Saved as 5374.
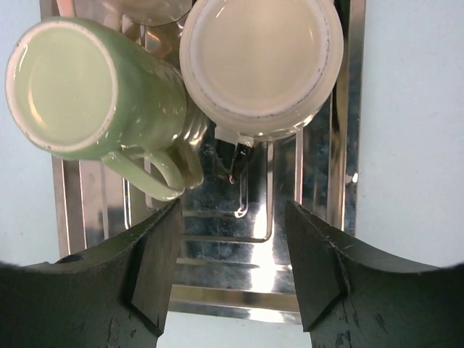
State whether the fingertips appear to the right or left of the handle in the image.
right

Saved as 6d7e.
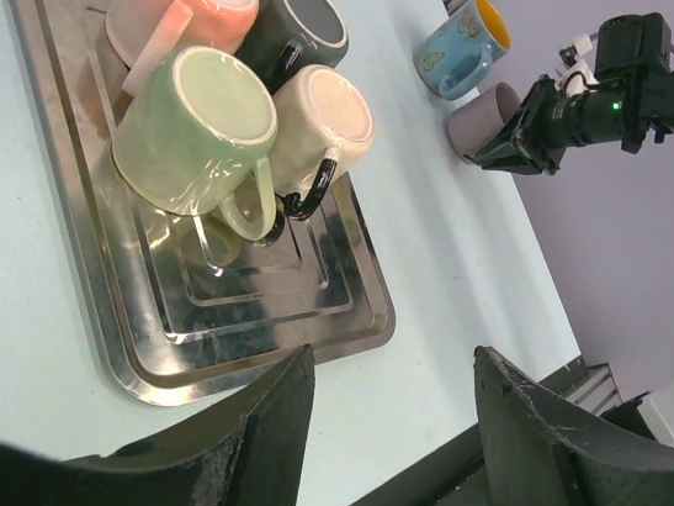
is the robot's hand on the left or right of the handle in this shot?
right

